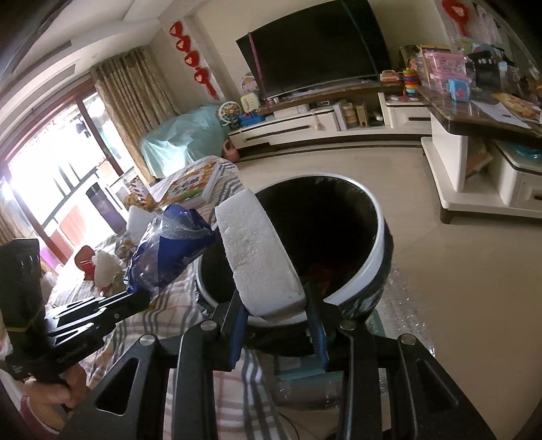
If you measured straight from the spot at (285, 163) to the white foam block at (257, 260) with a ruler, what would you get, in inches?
roughly 65 in
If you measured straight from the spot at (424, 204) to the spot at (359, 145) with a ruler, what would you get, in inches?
roughly 32 in
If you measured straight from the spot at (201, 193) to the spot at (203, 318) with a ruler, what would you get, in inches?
roughly 11 in
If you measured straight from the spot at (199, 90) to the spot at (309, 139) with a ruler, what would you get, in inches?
roughly 62 in
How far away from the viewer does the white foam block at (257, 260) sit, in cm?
10 cm.
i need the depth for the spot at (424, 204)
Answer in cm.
It's 77 cm away.
